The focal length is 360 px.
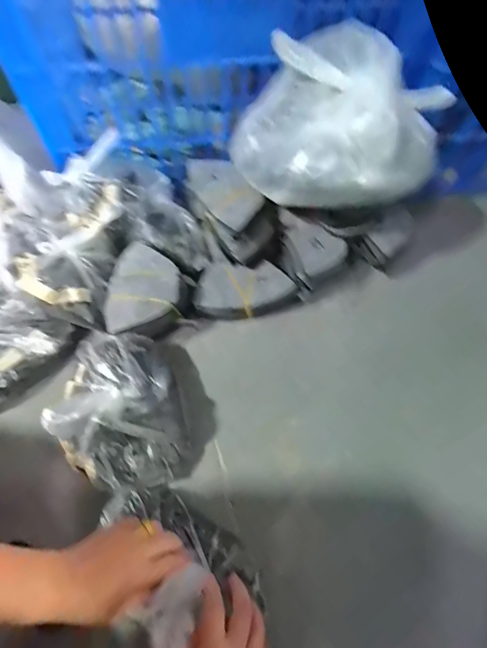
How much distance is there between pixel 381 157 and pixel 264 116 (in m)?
0.176

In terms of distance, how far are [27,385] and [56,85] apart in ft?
1.660

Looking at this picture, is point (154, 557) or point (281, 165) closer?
point (154, 557)

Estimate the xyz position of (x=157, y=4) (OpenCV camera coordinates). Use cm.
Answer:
(-11.0, -41.0, 45.9)

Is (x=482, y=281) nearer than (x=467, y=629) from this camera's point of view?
No

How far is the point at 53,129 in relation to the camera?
0.699 meters

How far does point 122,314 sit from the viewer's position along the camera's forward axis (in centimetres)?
52.4

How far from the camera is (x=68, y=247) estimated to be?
56.5 centimetres

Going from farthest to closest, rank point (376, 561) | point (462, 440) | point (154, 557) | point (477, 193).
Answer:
1. point (477, 193)
2. point (462, 440)
3. point (376, 561)
4. point (154, 557)

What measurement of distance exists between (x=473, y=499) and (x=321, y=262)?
0.425 m

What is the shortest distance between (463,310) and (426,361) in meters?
0.112

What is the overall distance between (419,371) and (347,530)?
0.300m

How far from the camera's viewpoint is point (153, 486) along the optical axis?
48.1 centimetres

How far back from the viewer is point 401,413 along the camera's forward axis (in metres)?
0.643

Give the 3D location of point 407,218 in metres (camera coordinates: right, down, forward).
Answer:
(0.287, -0.186, 0.629)

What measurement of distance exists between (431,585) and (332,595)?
136 mm

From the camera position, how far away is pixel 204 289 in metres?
0.596

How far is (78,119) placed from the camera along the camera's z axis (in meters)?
0.703

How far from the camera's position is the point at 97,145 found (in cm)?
56.6

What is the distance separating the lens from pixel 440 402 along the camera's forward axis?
0.628 metres

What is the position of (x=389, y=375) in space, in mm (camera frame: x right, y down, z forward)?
(271, 97, 666)

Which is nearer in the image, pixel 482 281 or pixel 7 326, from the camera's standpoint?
pixel 7 326

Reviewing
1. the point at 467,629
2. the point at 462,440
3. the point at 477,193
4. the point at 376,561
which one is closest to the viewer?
the point at 467,629
